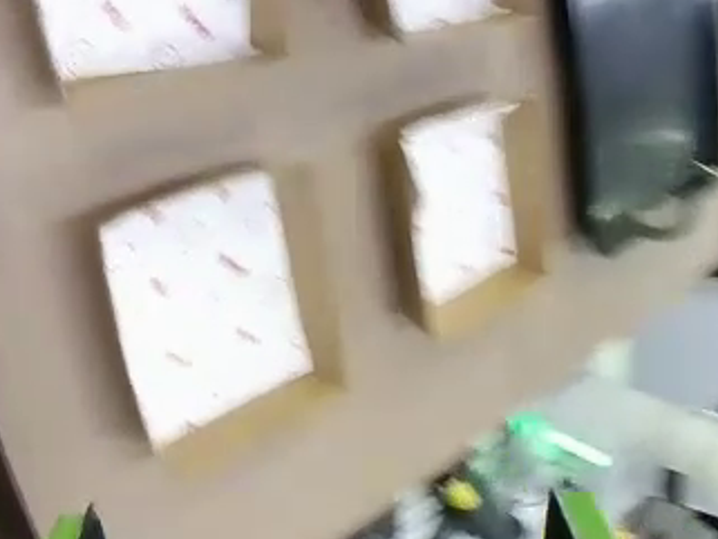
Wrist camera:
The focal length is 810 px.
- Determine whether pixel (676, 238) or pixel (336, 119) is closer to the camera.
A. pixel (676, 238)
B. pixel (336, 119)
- B
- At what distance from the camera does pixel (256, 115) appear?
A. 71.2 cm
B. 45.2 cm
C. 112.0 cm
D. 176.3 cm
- B
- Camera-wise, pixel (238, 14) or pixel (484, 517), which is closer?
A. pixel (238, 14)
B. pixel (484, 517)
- A
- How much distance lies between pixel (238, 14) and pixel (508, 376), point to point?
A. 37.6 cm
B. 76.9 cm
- A
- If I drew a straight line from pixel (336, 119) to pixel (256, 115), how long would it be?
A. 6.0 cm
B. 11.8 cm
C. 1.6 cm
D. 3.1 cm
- A
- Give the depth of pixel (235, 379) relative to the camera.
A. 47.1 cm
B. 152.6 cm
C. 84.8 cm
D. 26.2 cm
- A
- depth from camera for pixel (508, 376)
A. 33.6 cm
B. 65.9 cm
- B
